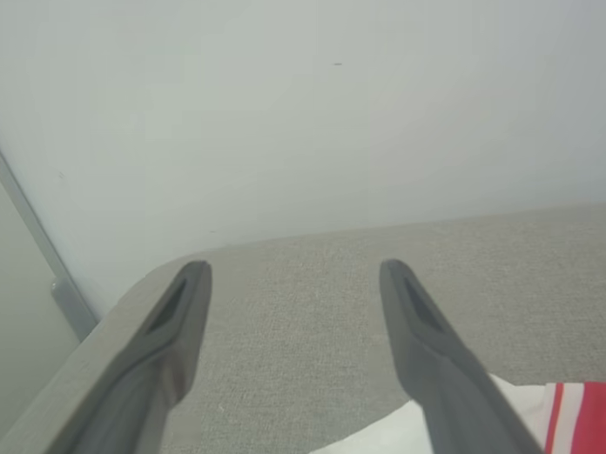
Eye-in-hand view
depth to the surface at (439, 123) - 61.0 cm
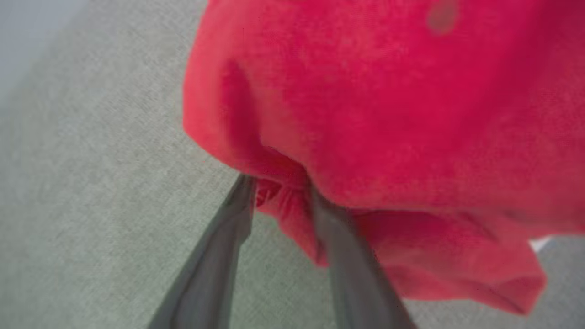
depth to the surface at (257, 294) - 11.3 cm
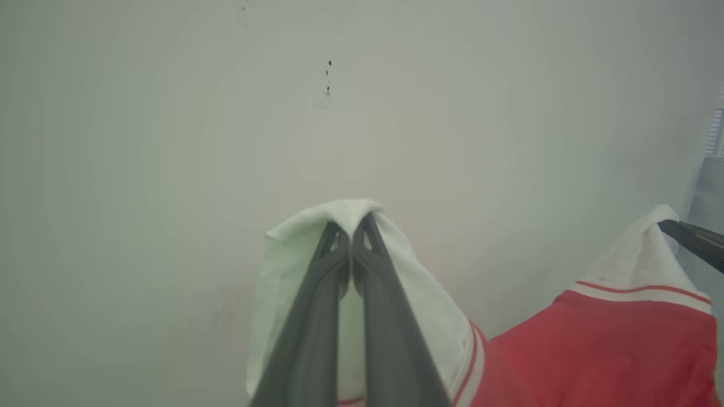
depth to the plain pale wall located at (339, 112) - 31.1 cm
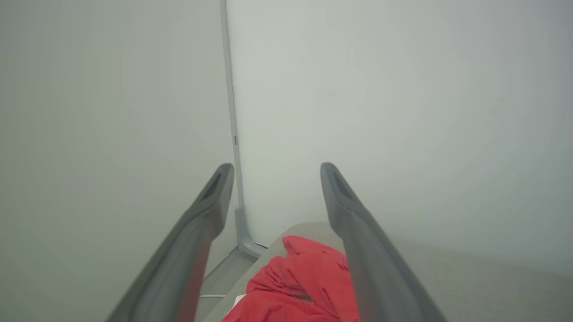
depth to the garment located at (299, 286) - 30.2 cm
